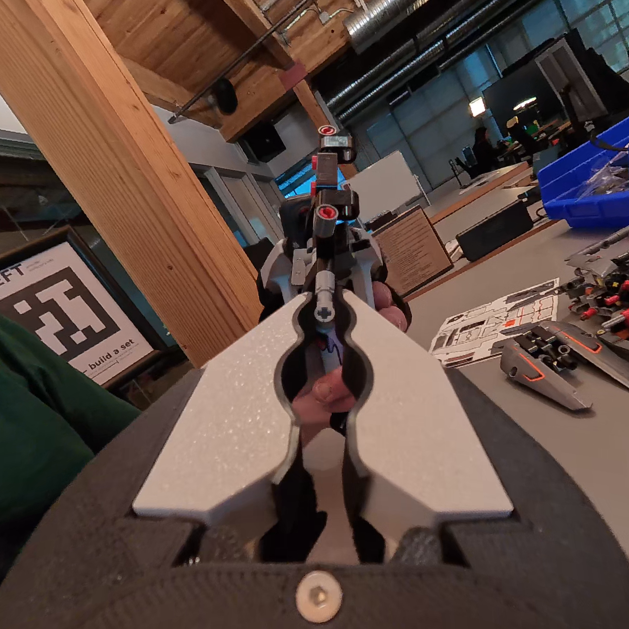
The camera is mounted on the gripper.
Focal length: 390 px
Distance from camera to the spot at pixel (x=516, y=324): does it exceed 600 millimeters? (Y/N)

N

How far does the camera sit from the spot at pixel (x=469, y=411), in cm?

8.1 centimeters, roughly.

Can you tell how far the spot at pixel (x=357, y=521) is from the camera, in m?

0.270 meters.

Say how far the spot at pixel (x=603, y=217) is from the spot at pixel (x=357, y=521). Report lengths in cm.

Around 48.5 centimeters, point to point.

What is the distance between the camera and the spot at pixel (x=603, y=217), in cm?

48.7 centimeters or so.

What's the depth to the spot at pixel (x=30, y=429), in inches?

Looks like 12.6 inches.

